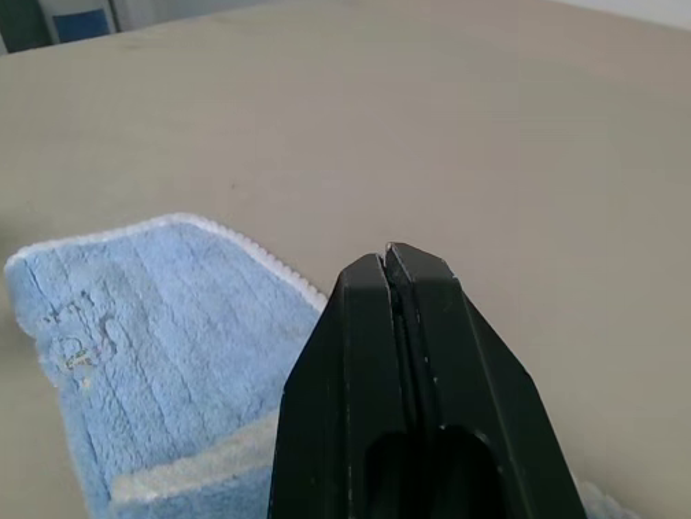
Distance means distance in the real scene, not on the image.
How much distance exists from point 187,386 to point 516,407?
0.167 m

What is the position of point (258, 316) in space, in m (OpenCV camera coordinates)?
(-0.038, 0.025, 0.236)

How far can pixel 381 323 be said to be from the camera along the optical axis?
7.1 centimetres

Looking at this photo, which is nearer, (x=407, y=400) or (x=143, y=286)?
(x=407, y=400)

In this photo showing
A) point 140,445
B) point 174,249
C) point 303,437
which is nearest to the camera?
point 303,437

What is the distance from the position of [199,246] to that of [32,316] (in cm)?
8.2

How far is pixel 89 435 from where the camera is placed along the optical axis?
194 mm

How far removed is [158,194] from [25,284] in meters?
0.104

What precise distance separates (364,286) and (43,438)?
175mm

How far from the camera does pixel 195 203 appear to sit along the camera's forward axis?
32.7 cm

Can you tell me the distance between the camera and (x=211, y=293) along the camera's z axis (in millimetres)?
246

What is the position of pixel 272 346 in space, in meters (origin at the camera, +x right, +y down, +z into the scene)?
(-0.030, 0.035, 0.222)

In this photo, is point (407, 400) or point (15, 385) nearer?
point (407, 400)

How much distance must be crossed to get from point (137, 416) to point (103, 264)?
0.099 metres

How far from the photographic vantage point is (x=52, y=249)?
275 mm

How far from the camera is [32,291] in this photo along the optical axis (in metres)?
0.254

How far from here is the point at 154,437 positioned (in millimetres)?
190

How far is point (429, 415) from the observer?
62 millimetres

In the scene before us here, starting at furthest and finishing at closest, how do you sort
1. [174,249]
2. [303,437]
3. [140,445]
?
[174,249]
[140,445]
[303,437]

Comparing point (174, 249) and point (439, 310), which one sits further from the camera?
point (174, 249)

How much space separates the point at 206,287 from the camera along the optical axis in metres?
0.250

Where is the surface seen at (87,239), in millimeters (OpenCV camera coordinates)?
(-138, -11, 284)

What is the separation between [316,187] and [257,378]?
0.156 m
